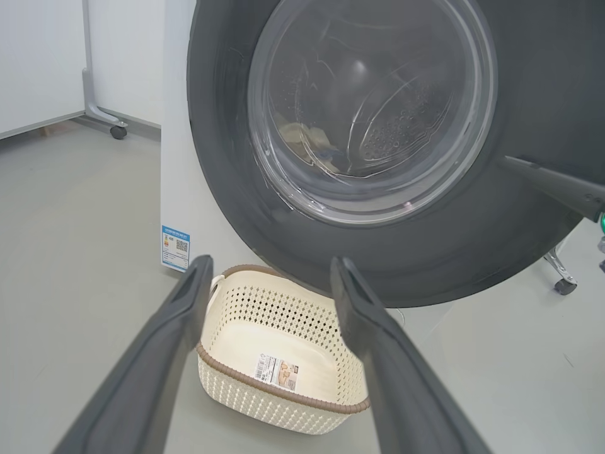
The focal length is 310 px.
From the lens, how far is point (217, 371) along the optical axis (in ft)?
1.327

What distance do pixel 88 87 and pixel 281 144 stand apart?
1.042m

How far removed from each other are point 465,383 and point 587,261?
1065 mm

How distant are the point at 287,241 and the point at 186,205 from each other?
219mm

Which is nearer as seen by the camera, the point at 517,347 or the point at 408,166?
the point at 408,166

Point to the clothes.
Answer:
[311, 144]

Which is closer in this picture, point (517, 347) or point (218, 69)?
point (218, 69)

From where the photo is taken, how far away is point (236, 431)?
18.57 inches

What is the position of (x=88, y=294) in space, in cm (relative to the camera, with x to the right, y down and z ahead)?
(-44.0, 14.0, 58.5)

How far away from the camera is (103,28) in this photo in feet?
3.215

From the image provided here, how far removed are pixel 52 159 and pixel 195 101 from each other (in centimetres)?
86.1

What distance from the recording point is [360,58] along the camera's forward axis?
1.370 ft

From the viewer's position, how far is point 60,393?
17.08 inches

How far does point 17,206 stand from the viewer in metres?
0.723

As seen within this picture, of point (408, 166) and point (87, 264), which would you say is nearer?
point (408, 166)

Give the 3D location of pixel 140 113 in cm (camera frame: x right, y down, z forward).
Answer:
(-63.3, -44.4, 112.4)

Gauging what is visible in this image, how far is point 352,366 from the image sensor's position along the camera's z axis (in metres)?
0.526

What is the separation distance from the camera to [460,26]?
37.4cm
